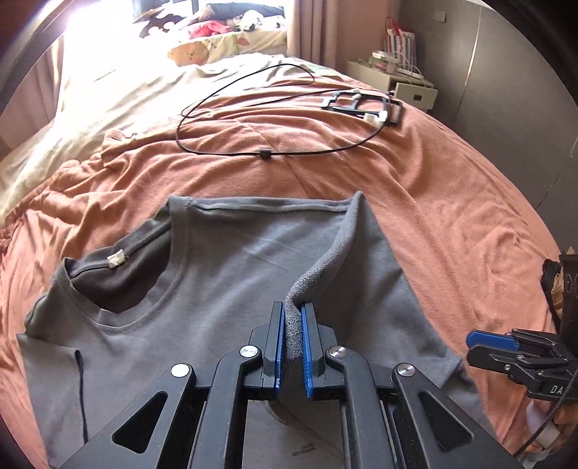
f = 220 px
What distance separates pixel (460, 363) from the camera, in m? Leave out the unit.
0.132
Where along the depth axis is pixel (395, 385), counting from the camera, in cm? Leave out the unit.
6.1
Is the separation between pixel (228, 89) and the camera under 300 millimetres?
no
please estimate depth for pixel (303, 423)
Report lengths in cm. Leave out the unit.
12.7
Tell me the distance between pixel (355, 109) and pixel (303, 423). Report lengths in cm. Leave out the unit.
43.7
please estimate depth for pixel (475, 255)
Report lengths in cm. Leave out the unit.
20.9
